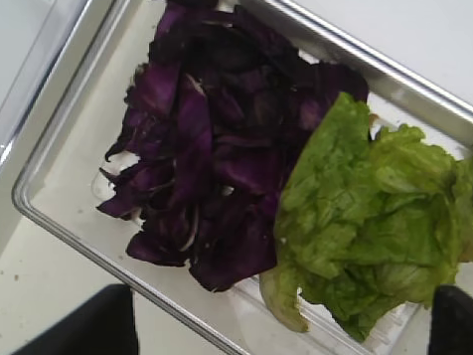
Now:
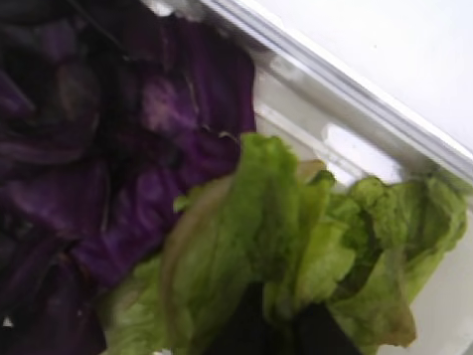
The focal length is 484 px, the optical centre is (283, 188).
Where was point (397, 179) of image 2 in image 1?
[463, 157]
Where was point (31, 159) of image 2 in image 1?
[242, 144]
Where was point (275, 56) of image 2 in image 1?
[382, 79]
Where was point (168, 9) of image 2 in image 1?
[315, 60]
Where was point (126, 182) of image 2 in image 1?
[291, 160]
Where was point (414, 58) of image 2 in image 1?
[470, 80]
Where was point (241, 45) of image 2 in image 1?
[361, 75]
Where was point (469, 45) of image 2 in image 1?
out of view
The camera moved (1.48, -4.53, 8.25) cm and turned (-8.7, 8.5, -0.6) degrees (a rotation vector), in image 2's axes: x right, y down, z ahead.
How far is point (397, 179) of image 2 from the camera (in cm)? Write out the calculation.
Same point in image 1: (463, 157)
Lens distortion: small
Without the rotation = (463, 157) rotated by (8.7, -8.5, 0.6) degrees = (388, 86)
Shift in y = 86 - 179 = -93 px
Pixels from centre = 86 - 188 = -102 px
Depth = (focal length * move down - pixels from centre * move ahead) / shift = (484 * (-4.53) - (-102) * 8.25) / (-93) = (-2192.52 - (-841.5)) / (-93) = -1351.02 / (-93) = 14.5 cm
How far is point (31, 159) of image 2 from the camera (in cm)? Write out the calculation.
Same point in image 1: (242, 144)
Lens distortion: small
Without the rotation = (242, 144) rotated by (8.7, -8.5, 0.6) degrees = (167, 65)
Shift in x = 167 - 31 = 136 px
Pixels from centre = 167 - 283 = -116 px
Depth = (focal length * move right - pixels from centre * move ahead) / shift = (484 * 1.48 - (-116) * 8.25) / 136 = (716.32 - (-957)) / 136 = 1673.32 / 136 = 12.3 cm
